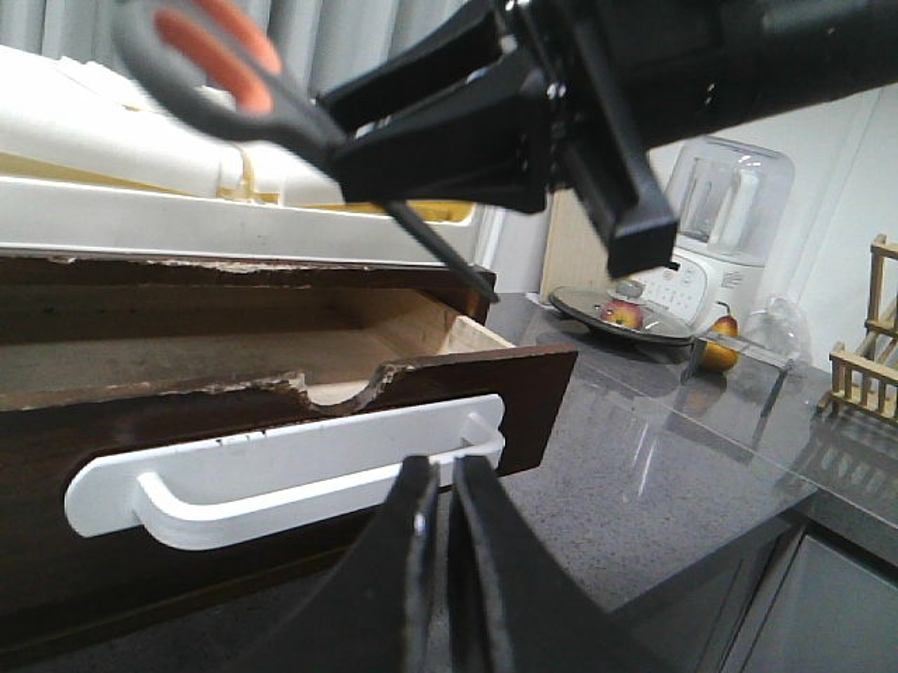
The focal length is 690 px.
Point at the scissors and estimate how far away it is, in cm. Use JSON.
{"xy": [206, 31], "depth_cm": 20.9}
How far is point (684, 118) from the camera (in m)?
0.233
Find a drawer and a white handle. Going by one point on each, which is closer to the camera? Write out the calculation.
Drawer: at (132, 356), depth ≈ 40.4 cm
White handle: at (338, 463), depth ≈ 30.0 cm
Comparison: 30.0 < 40.4
Closer to the camera: white handle
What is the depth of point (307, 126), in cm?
23.1
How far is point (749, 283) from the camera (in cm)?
132.8
